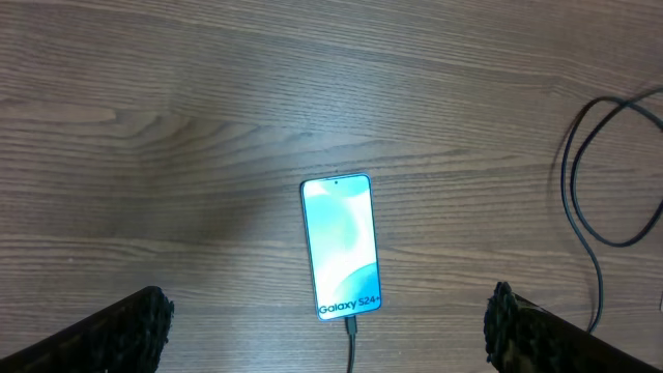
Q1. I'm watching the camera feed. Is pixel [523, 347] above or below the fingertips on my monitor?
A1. below

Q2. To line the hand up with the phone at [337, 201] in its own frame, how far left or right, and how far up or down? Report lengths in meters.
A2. 0.006 m to the right, 0.101 m down

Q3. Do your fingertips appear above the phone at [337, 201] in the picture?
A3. no

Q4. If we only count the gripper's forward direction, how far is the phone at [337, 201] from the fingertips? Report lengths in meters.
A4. ~0.247 m

